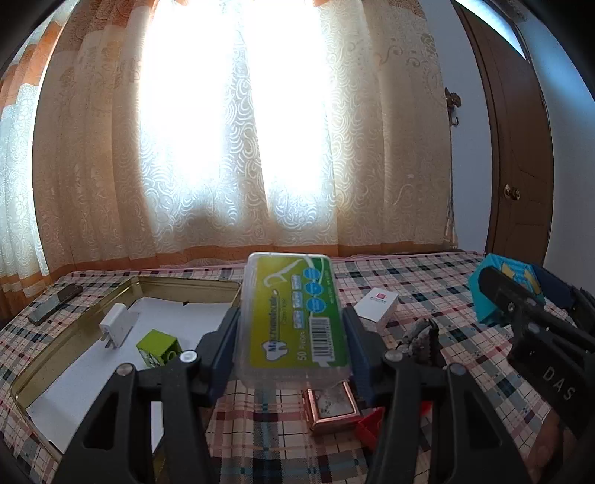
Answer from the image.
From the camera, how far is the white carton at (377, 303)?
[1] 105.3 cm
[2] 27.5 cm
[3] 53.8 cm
[2]
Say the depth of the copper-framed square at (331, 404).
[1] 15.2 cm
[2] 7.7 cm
[1]
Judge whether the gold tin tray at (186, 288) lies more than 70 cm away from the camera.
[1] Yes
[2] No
[2]
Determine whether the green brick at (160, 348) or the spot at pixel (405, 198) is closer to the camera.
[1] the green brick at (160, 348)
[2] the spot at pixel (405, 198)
[1]
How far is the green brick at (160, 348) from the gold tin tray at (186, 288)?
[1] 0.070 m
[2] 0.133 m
[2]
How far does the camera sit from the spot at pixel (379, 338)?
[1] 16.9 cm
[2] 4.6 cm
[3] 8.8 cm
[3]
